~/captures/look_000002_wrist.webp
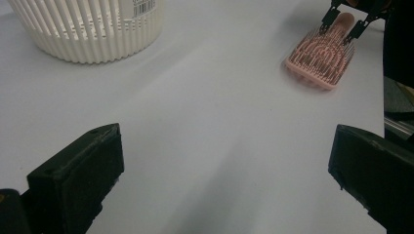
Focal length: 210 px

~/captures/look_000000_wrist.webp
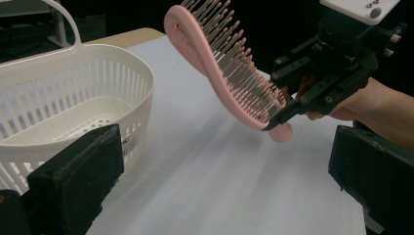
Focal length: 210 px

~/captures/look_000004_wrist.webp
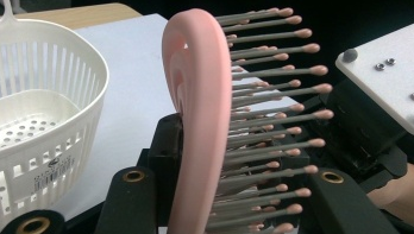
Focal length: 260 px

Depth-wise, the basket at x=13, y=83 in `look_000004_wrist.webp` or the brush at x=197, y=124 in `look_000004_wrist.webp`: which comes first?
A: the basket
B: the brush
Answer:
B
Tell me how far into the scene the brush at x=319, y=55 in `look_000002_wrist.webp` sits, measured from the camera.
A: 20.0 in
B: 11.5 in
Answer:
B
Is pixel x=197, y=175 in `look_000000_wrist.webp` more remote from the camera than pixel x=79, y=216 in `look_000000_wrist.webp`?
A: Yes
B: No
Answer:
A
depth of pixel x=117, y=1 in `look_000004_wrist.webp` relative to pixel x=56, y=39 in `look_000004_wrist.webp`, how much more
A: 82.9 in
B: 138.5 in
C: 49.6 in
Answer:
C
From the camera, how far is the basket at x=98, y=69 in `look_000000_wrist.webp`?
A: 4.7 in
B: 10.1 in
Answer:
B
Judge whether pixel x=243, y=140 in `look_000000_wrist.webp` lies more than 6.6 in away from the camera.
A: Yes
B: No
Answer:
A
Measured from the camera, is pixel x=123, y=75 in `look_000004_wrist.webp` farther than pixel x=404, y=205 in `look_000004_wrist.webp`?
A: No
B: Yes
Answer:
B
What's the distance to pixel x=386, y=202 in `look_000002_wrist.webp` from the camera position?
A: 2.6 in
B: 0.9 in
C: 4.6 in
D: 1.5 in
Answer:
A
